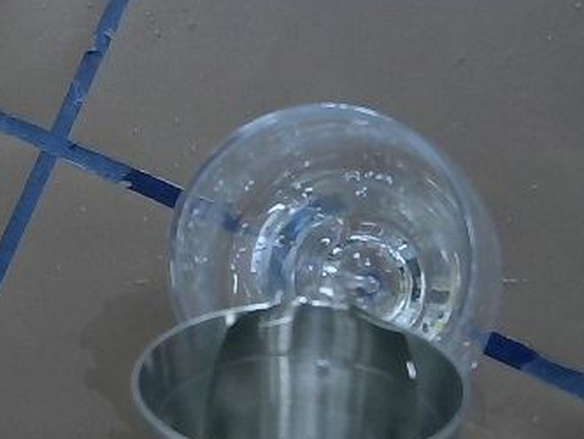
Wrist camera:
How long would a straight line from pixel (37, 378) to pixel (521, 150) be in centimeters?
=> About 24.4 centimeters, straight-line.
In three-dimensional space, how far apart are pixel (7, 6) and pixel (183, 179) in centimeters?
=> Estimated: 13.5 centimeters.
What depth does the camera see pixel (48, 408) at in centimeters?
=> It's 38.0 centimeters away.
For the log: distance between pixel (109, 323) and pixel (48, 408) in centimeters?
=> roughly 5.0 centimeters
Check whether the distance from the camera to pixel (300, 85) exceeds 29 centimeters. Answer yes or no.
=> Yes
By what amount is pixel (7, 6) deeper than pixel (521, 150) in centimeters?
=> Looks like 5.6 centimeters.
